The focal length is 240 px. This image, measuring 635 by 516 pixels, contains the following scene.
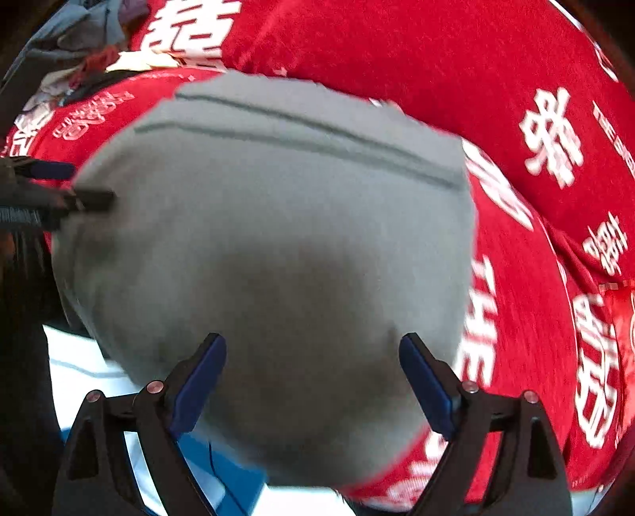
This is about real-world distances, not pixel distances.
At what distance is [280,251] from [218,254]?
0.039 meters

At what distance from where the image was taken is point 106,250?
0.132 meters

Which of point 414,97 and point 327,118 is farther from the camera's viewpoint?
point 414,97

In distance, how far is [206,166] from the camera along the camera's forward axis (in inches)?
7.00

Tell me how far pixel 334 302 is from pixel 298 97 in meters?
0.320

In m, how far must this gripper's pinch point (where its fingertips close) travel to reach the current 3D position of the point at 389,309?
0.048

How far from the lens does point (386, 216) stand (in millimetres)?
175

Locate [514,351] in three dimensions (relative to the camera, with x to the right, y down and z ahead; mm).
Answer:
(167, 68, 141)

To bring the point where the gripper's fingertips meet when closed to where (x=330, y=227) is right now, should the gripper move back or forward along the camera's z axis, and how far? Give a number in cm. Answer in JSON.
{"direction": "forward", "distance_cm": 3.2}

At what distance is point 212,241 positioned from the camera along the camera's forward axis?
0.146 meters

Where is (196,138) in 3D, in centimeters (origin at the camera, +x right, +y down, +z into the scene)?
(-11.5, -13.1, 19.6)

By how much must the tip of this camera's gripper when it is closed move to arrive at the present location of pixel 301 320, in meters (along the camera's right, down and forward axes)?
(-0.007, -0.009, 0.000)

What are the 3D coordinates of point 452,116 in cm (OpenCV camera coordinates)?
(25.3, -27.8, 32.3)

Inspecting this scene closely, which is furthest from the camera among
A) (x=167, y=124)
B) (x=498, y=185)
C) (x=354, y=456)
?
(x=498, y=185)

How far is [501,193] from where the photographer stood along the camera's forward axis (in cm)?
28.4

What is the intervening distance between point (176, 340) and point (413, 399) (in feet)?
0.447

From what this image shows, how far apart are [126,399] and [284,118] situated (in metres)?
0.272

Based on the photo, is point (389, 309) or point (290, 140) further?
point (290, 140)

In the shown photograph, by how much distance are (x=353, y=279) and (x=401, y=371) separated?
62mm

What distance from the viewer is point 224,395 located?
0.349ft

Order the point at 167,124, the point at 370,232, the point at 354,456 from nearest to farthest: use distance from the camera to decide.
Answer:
1. the point at 354,456
2. the point at 370,232
3. the point at 167,124

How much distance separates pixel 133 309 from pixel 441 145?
377 millimetres

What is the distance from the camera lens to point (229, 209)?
0.159 meters

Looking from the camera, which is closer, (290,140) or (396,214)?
(396,214)

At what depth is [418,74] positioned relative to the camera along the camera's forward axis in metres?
0.291

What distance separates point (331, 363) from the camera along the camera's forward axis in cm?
12.1

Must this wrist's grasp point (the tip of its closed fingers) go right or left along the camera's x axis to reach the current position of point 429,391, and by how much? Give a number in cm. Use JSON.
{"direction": "right", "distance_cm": 4.3}
